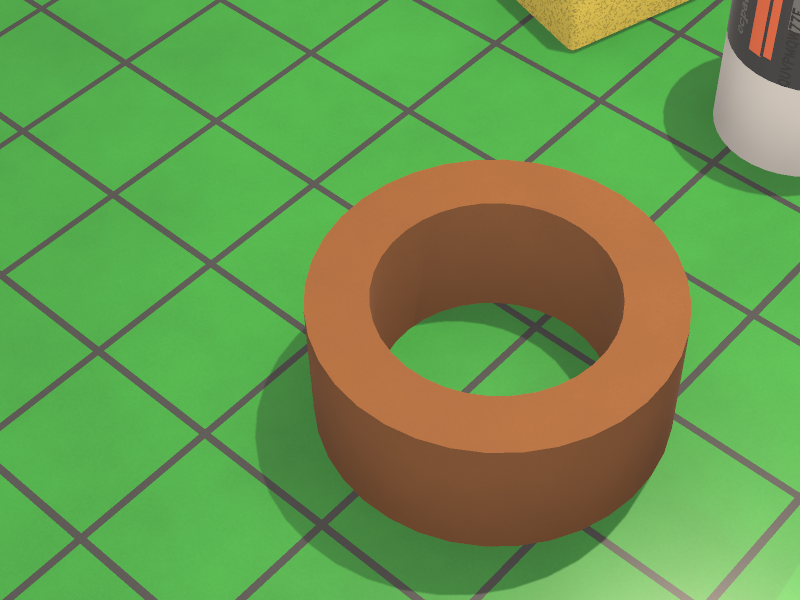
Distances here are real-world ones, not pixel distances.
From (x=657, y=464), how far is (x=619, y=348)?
5.1cm

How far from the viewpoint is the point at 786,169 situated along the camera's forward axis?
1.850ft

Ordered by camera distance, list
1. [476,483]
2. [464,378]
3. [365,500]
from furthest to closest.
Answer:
[464,378]
[365,500]
[476,483]

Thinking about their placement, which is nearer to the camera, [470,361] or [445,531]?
[445,531]

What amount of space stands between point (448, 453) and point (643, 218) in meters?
0.106

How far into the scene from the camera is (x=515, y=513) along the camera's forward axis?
0.454 meters

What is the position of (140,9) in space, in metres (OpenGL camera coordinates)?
(-0.105, 0.118, -0.636)

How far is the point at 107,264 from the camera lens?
1.789 feet

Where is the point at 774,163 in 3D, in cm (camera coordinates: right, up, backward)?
(13.4, 4.9, -56.4)

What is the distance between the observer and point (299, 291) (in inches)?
21.07

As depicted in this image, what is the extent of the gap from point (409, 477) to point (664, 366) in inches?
3.13

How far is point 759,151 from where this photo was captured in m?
0.564

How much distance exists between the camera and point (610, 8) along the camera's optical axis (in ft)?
1.986

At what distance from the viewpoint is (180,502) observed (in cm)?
48.0

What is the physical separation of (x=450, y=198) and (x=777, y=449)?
0.128 metres

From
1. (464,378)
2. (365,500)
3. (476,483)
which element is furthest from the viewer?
(464,378)

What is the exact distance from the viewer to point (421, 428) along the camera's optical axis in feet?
1.434

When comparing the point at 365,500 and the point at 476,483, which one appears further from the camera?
the point at 365,500

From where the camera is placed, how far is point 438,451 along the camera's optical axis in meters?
0.436

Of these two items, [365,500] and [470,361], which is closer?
[365,500]

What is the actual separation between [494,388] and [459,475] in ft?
0.226

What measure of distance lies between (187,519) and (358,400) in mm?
73

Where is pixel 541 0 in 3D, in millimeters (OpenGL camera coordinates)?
(55, 117, -613)
